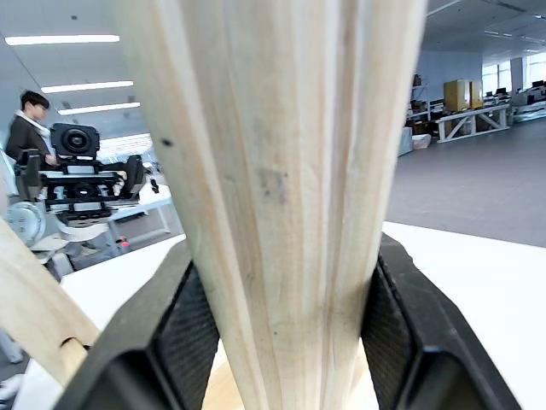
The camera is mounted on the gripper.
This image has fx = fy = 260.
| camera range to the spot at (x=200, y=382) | 69 mm |
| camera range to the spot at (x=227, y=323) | 73 mm |
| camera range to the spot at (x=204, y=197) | 54 mm |
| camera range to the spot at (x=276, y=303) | 65 mm |
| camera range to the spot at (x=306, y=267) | 61 mm |
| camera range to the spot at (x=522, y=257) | 372 mm |
